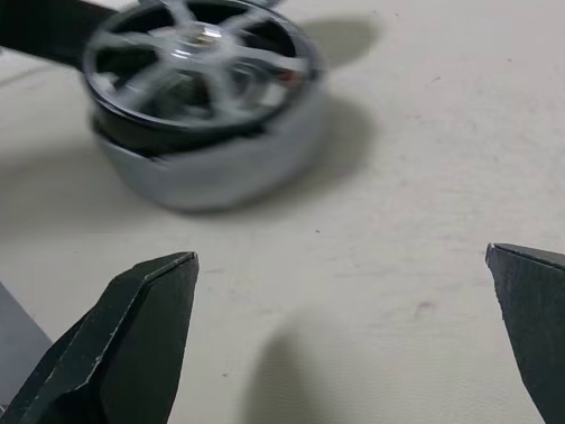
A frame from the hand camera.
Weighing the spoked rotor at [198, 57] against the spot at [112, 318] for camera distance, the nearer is the spot at [112, 318].
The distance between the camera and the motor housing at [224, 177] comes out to 150 mm.
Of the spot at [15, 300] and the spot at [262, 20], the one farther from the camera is the spot at [262, 20].
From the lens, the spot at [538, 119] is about 162 mm away.
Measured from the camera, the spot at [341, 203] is 152 mm away.
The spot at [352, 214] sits 147 mm from the camera.
